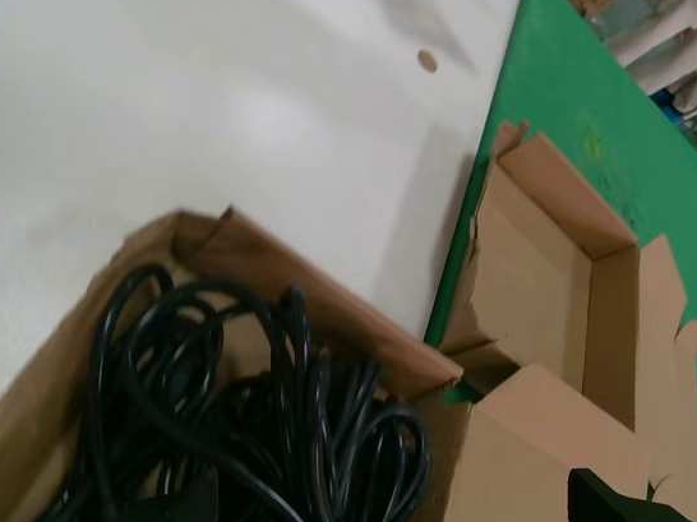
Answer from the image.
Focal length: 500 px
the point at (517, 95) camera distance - 0.602 m.
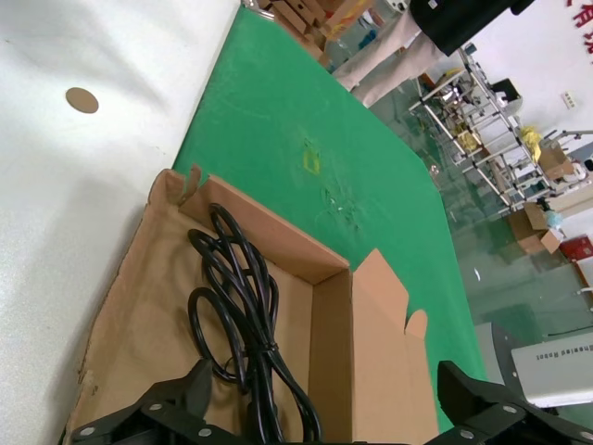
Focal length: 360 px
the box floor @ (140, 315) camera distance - 0.259 m.
